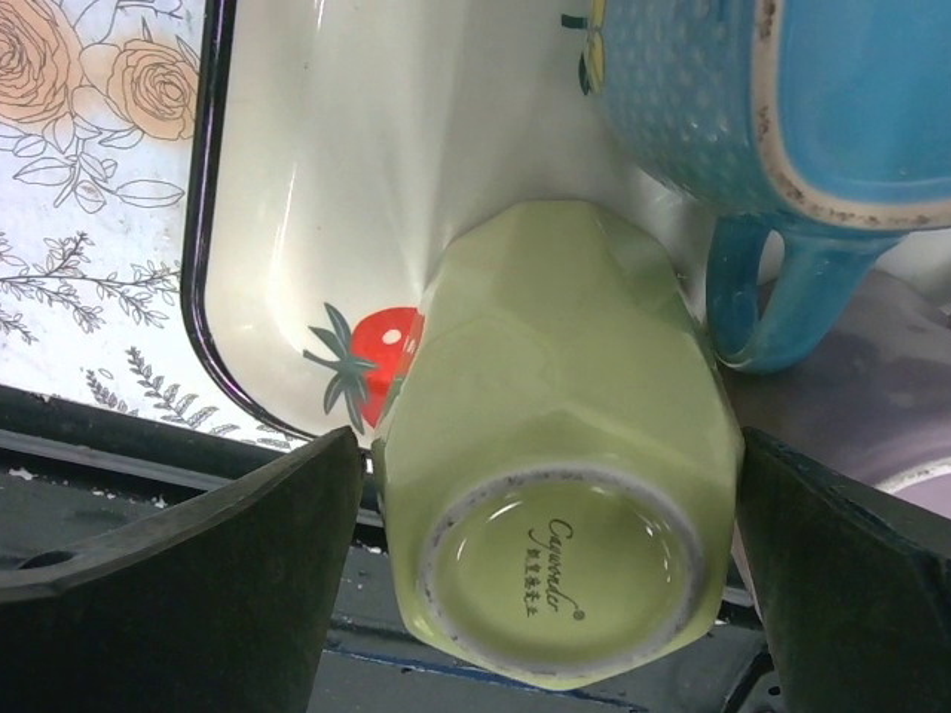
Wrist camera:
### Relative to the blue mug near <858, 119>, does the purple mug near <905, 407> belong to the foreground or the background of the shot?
The background

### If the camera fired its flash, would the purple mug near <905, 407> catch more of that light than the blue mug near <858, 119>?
No

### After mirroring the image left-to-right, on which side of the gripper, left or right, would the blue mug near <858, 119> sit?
Left

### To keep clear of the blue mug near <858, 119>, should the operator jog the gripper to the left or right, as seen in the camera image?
Left

